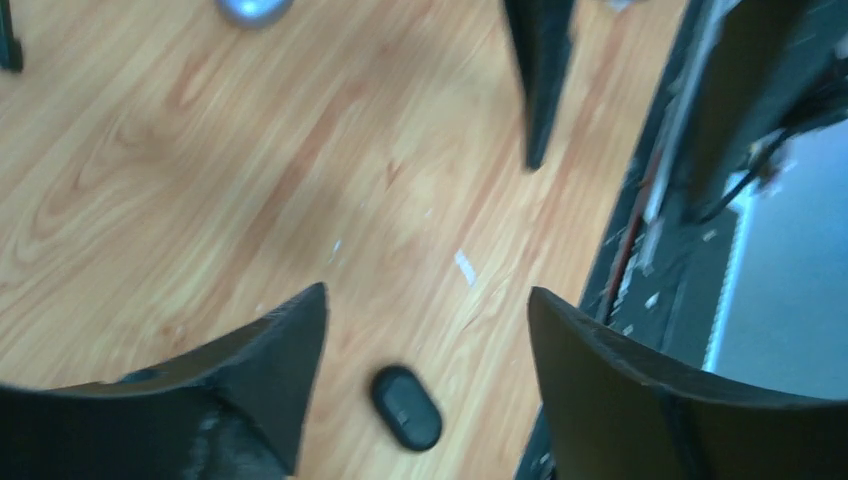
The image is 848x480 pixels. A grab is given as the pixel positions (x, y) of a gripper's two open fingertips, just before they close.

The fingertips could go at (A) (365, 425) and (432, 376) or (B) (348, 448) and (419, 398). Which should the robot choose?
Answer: A

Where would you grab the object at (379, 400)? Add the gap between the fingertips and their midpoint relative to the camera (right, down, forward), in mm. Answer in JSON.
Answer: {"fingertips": [[370, 432], [434, 380]], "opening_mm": 59, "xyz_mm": [-21, 119, 318]}

